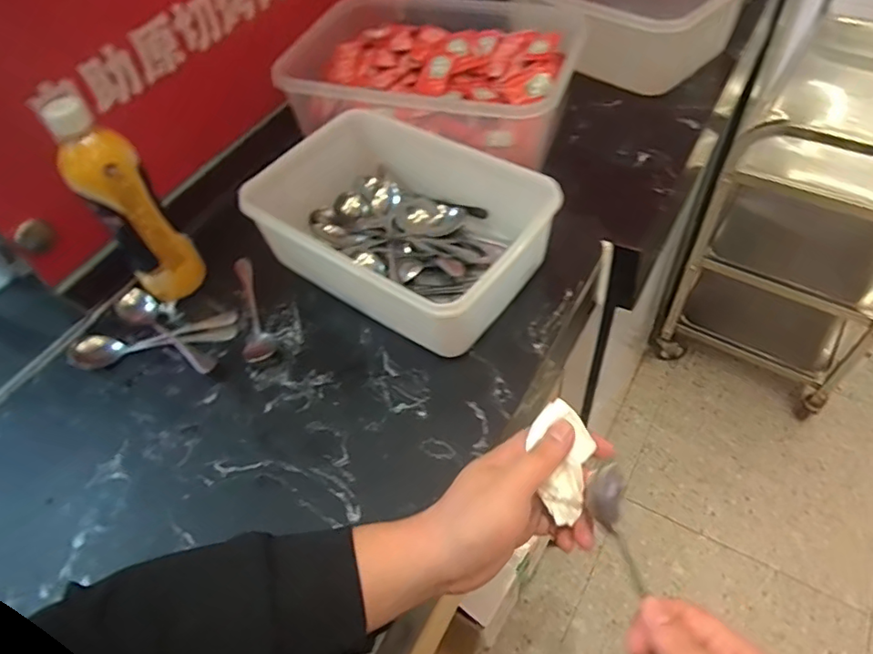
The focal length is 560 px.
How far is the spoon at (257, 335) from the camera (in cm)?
59.5
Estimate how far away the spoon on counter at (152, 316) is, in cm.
58.6
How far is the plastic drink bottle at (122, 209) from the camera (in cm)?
55.6
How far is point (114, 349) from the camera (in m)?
0.573
